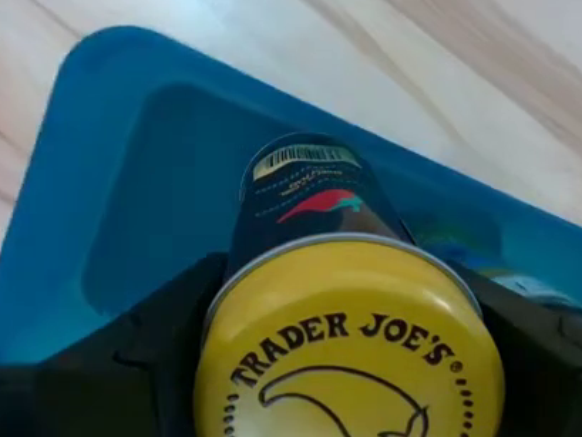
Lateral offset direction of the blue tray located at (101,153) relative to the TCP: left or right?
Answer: left
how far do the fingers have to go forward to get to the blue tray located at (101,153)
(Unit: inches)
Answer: 3.3
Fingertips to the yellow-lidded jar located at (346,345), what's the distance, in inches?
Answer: 1.7
